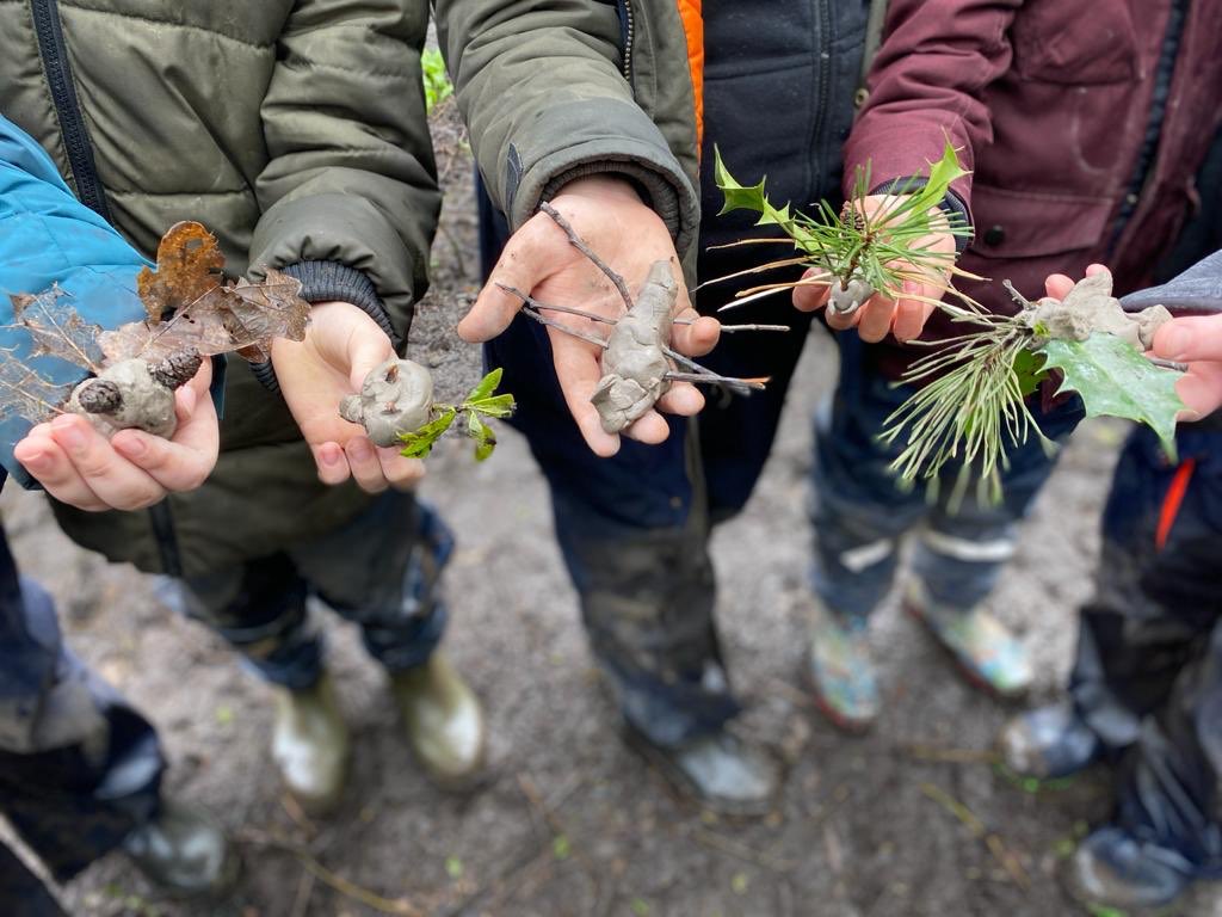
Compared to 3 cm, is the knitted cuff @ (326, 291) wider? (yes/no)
yes
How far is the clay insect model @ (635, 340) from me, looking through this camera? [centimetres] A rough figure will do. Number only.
66
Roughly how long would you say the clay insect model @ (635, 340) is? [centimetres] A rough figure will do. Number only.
15
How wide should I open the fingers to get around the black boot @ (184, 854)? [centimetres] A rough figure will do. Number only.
8
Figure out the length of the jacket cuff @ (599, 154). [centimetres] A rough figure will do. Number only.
10
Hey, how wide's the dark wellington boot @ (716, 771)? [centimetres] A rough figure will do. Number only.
7
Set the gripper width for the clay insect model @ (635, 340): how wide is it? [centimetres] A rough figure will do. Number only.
8
